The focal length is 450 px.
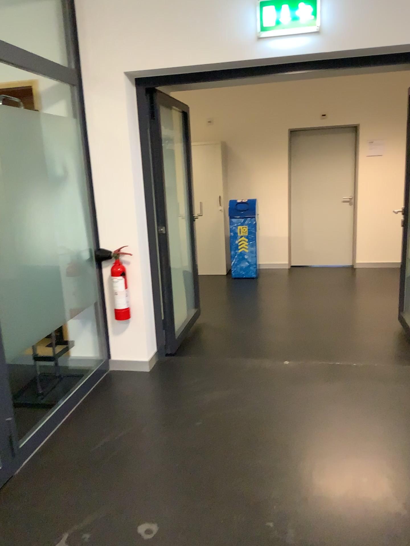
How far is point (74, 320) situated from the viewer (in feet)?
10.9

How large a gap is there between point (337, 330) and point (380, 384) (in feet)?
3.64

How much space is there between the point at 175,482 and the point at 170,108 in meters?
2.78

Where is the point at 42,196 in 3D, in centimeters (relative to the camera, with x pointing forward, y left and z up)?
(263, 93, 41)

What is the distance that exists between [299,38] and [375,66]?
2.48 feet

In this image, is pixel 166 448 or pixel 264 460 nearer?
pixel 264 460

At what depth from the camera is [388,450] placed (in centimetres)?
225

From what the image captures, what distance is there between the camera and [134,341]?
334 centimetres

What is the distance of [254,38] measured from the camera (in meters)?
2.69

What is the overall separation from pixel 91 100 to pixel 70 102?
16cm

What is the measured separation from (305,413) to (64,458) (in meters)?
1.35

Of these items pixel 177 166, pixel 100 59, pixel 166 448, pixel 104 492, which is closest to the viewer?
pixel 104 492

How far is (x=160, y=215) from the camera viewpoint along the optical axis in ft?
11.1

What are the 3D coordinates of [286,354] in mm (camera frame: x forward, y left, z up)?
(3547, -640, -680)

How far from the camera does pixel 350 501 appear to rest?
1938 mm

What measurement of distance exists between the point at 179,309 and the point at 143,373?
3.26ft

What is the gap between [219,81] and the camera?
3.19 m

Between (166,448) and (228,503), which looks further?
(166,448)

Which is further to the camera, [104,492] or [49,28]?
[49,28]

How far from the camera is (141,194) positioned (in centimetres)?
319

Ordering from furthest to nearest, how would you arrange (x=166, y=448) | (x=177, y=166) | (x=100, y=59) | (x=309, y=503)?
1. (x=177, y=166)
2. (x=100, y=59)
3. (x=166, y=448)
4. (x=309, y=503)

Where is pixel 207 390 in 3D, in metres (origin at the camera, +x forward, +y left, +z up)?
(3.00, -0.02, -0.81)

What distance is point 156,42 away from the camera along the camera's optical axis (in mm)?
2826
